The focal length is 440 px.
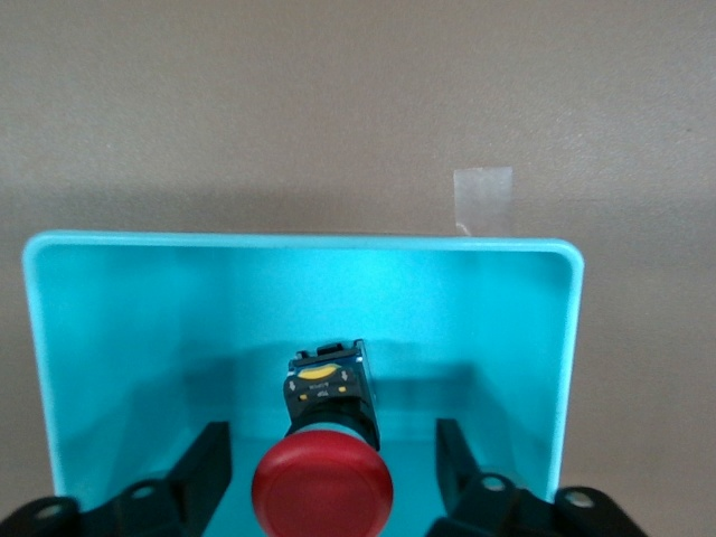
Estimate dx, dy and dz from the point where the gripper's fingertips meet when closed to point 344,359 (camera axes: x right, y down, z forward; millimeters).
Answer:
(3, -28, 8)

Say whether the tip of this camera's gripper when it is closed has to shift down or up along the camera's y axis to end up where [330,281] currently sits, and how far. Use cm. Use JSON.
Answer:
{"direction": "up", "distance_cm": 5.9}

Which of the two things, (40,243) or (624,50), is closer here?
(40,243)

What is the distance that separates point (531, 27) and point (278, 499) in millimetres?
187

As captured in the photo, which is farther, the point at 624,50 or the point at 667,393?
the point at 667,393

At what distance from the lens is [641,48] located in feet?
0.555

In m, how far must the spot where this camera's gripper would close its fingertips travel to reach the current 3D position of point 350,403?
0.029

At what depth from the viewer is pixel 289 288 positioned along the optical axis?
0.183 m

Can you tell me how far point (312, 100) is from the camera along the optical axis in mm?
172

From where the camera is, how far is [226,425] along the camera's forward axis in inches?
5.99

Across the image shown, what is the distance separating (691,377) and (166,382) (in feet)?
0.755

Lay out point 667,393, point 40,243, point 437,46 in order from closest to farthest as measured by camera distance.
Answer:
1. point 40,243
2. point 437,46
3. point 667,393

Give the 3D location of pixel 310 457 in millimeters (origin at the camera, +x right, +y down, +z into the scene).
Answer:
(-13, 48, 113)

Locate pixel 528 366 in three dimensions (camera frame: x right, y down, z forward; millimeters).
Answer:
(53, 30, 138)

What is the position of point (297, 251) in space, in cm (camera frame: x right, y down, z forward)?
(-2.7, -0.9, 18.0)

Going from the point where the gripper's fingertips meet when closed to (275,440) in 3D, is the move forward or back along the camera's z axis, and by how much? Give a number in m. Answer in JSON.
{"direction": "forward", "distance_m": 0.032}

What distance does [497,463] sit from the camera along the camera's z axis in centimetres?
16.1

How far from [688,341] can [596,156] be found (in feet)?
0.309

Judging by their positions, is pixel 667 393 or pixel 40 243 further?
pixel 667 393

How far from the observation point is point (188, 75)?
17.0 centimetres

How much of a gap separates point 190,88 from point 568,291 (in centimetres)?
15.6

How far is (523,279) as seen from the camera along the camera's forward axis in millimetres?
143

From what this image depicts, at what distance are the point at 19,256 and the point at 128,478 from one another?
0.348ft

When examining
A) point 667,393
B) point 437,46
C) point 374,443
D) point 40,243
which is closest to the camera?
point 40,243

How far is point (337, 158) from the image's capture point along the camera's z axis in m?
0.176

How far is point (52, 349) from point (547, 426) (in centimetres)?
13.9

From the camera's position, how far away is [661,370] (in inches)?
7.64
